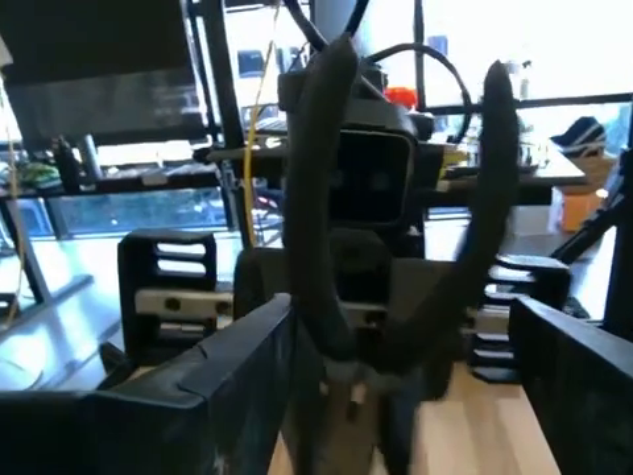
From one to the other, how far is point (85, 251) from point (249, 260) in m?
3.906

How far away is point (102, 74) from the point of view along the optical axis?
3.053 meters

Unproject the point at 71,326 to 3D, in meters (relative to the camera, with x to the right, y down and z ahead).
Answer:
(-1.415, 0.519, 2.595)

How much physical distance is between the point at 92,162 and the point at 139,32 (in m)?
1.285

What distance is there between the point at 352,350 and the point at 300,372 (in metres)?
0.016

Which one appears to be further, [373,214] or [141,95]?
[141,95]

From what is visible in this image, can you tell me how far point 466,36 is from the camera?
2.815 m

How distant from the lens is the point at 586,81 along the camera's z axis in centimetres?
279.8

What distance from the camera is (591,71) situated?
277.3 cm

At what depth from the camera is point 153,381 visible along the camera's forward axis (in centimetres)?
6.6

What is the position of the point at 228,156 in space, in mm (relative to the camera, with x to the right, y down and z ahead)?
(-192, -180, 972)

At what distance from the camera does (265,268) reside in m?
0.156

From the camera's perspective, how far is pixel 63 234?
3.808 m

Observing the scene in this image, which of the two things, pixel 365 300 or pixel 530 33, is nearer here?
pixel 365 300

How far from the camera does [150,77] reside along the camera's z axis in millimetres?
3024

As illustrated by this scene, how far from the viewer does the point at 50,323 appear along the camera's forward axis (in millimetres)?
2634

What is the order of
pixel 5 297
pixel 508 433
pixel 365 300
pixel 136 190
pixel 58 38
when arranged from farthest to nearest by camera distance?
pixel 58 38 → pixel 5 297 → pixel 136 190 → pixel 508 433 → pixel 365 300

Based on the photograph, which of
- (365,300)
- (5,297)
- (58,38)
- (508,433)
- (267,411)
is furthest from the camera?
(58,38)

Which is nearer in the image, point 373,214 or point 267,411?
point 267,411

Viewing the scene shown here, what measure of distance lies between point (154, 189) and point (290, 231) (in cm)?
197.3

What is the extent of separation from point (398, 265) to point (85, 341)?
2658mm

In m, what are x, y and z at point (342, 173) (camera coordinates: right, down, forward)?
(0.011, -0.027, 0.180)

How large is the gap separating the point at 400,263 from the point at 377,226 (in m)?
0.036
